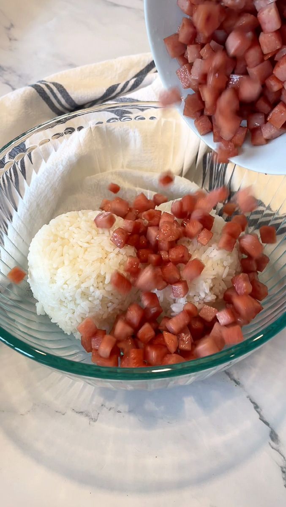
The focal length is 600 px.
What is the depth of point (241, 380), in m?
0.43
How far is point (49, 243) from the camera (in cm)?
44.5
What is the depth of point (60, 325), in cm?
44.5
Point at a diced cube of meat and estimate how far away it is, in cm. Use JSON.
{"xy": [207, 18], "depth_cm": 38.1}
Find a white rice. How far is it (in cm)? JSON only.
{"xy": [93, 263], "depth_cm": 43.7}
